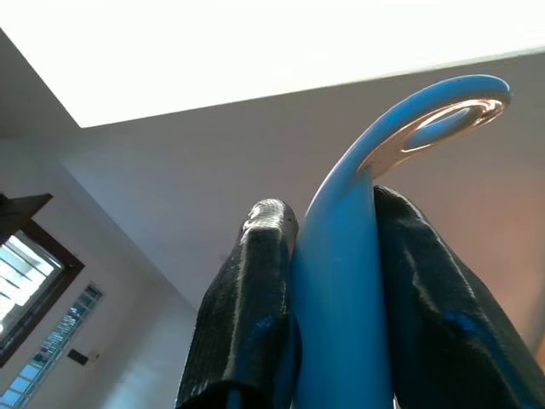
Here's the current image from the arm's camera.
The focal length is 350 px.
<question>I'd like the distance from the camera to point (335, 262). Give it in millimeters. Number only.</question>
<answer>70</answer>
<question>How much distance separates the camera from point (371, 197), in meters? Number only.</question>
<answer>0.077</answer>
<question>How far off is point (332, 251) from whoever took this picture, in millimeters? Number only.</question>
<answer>71</answer>
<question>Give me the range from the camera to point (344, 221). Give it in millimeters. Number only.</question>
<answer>74</answer>
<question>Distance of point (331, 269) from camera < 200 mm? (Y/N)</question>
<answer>Y</answer>
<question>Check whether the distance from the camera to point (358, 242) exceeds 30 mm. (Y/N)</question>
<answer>Y</answer>
